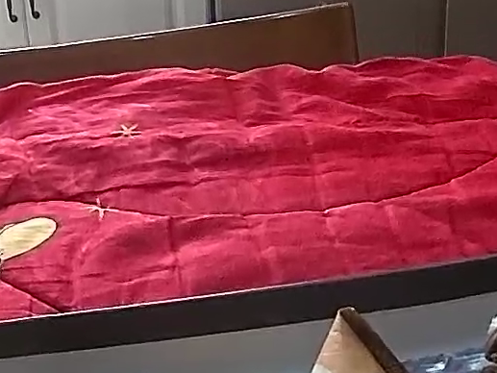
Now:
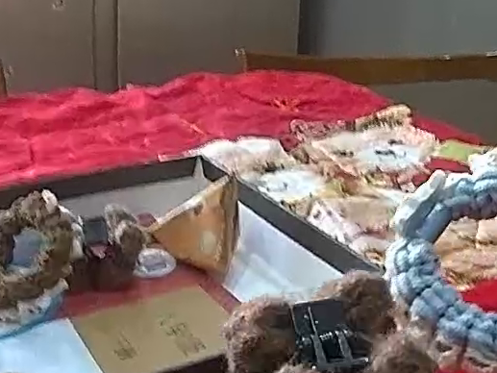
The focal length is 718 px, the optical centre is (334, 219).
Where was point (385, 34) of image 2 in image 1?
out of view
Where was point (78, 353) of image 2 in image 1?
out of view
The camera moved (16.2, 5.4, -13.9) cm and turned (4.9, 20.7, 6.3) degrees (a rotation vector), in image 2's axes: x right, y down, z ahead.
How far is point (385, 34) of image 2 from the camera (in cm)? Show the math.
In image 1: out of view, so can't triangulate
Depth by eye ≈ 156.7 cm
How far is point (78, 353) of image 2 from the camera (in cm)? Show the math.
In image 1: out of view, so can't triangulate
Depth by eye ≈ 31.1 cm
